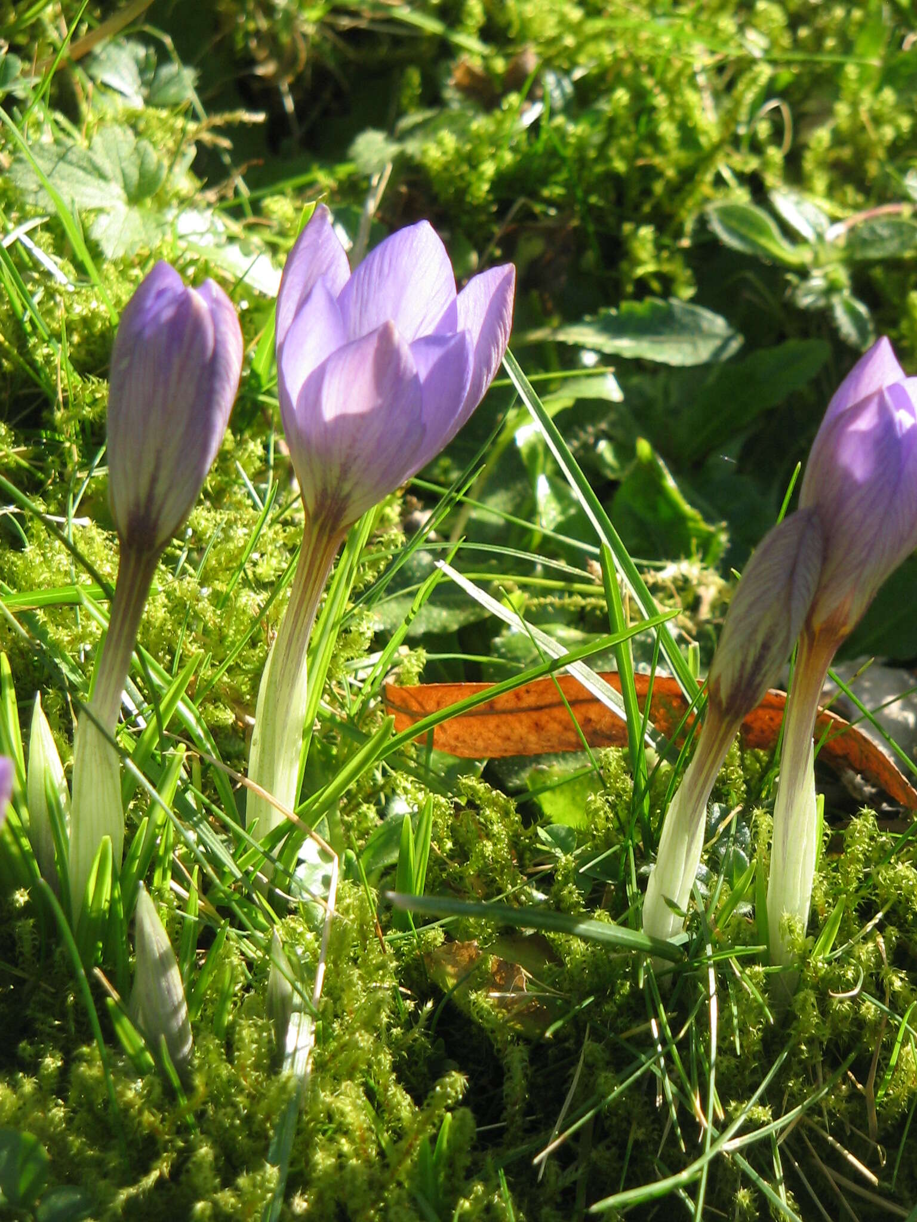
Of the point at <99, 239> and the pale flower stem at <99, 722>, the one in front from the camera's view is the pale flower stem at <99, 722>.
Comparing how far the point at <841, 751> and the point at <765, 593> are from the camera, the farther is the point at <841, 751>.
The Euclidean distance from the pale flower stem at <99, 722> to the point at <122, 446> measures 3.8 cm.
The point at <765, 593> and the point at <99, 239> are 17.6 cm apart.
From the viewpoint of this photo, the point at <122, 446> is 22.8 cm away.
